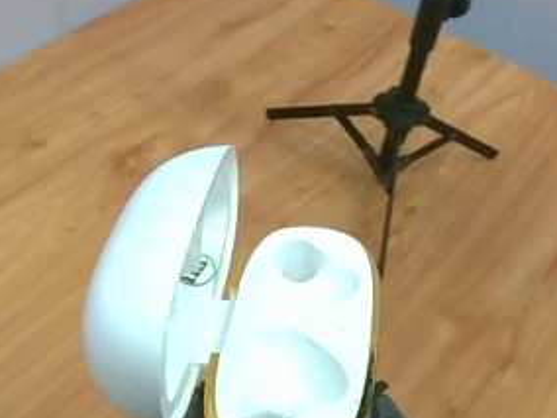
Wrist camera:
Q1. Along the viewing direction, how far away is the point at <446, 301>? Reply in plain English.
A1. Measured from the camera, the point at <446, 301> is 22.5 inches away.

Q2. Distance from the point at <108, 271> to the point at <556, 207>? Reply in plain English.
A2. In the real scene, the point at <556, 207> and the point at <108, 271> are separated by 24.0 inches, point to point.

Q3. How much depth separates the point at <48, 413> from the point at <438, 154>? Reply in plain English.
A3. With the point at <48, 413> set to zero depth, the point at <438, 154> sits at 9.2 inches.

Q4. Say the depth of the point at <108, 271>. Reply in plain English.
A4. Along the camera's viewing axis, the point at <108, 271> is 4.3 inches out.

